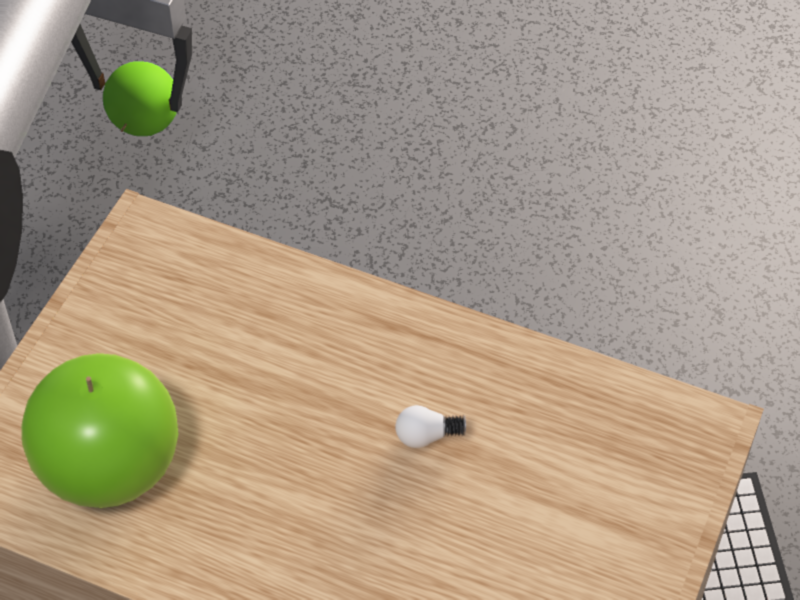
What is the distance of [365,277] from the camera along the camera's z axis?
3.247 ft

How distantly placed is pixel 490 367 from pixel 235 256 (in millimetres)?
164

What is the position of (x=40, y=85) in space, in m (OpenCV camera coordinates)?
(-0.265, -0.158, 1.276)

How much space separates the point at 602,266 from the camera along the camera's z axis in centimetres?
185.7

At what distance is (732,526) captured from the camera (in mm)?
1646

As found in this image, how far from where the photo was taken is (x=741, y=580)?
5.298ft

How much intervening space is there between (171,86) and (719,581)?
2.403 feet

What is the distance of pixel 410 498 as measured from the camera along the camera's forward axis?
90.2 centimetres

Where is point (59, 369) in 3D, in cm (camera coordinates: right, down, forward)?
(-17.1, 3.5, 86.8)

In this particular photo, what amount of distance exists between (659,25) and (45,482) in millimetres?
1380

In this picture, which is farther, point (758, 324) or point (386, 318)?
point (758, 324)

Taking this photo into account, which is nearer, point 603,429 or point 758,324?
point 603,429

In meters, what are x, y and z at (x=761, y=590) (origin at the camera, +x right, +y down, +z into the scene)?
(0.335, 0.270, 1.605)

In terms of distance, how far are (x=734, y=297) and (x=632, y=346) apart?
0.430ft

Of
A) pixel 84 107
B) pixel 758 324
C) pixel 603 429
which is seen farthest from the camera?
pixel 84 107

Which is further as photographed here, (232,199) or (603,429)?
(232,199)

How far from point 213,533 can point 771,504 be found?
3.016ft

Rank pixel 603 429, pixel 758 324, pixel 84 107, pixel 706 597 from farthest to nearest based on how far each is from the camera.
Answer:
pixel 84 107, pixel 758 324, pixel 706 597, pixel 603 429

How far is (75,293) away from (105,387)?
0.140m

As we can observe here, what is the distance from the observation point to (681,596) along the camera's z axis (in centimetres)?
86.9

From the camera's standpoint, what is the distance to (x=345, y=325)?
3.178 ft

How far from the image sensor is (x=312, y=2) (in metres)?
2.099

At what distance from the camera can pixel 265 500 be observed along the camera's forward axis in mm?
900
